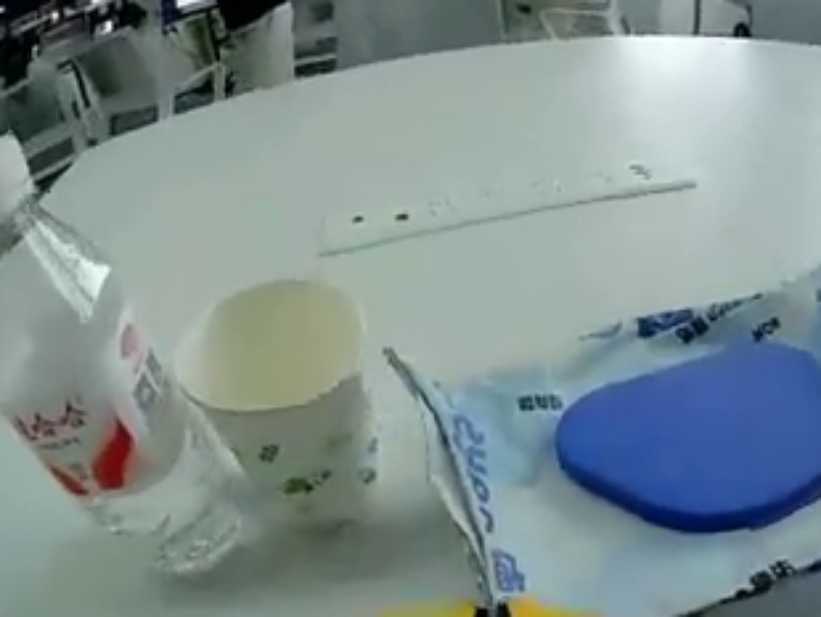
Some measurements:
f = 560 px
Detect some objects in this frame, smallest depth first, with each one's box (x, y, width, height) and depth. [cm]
- paper cup: [175, 281, 204, 243], 18.9 cm
- white power strip: [320, 162, 377, 92], 39.3 cm
- office chair: [159, 13, 66, 101], 203.3 cm

